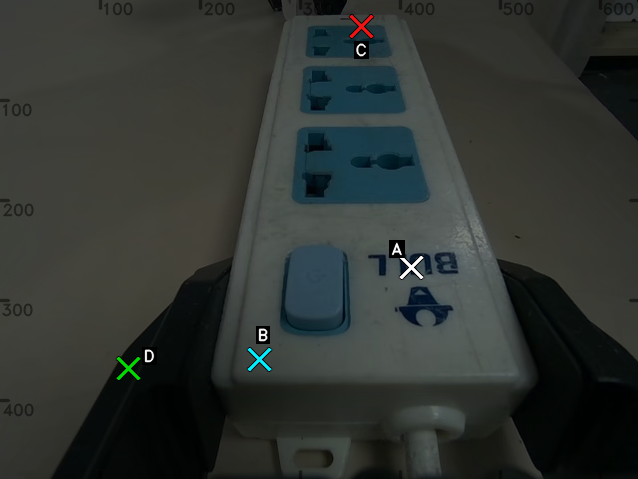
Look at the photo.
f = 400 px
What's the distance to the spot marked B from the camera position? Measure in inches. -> approx. 2.6 inches
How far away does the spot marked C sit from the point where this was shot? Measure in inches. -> approx. 6.8 inches
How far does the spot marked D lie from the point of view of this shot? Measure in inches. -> approx. 2.4 inches
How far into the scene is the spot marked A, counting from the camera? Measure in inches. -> approx. 3.1 inches
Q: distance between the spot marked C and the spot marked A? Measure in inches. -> approx. 5.4 inches
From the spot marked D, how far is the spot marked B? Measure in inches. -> approx. 0.8 inches
